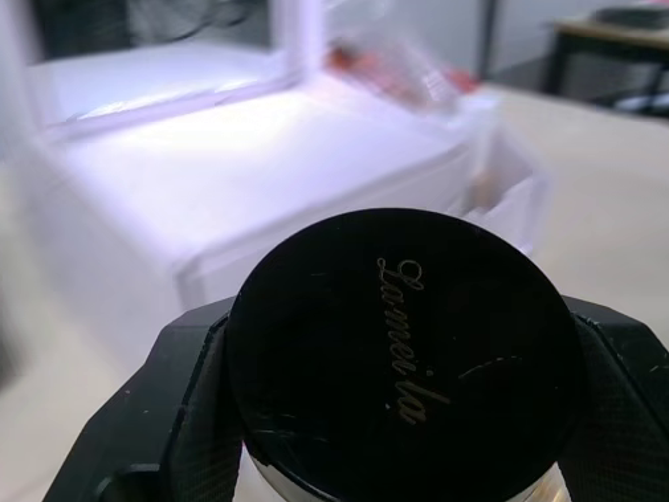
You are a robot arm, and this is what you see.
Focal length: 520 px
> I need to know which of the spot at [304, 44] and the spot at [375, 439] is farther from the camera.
spot at [304, 44]
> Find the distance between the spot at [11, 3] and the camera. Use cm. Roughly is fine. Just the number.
20
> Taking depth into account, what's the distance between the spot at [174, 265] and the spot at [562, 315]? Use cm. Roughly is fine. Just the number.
13
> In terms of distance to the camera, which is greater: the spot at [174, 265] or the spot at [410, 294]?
spot at [174, 265]
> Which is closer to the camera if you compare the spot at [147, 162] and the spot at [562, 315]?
spot at [562, 315]
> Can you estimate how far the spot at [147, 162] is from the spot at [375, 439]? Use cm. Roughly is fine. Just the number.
21
